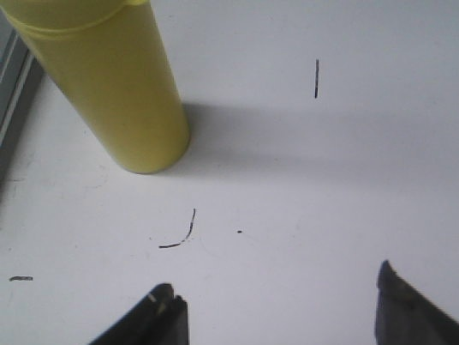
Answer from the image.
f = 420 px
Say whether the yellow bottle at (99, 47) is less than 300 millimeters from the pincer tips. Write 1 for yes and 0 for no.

1

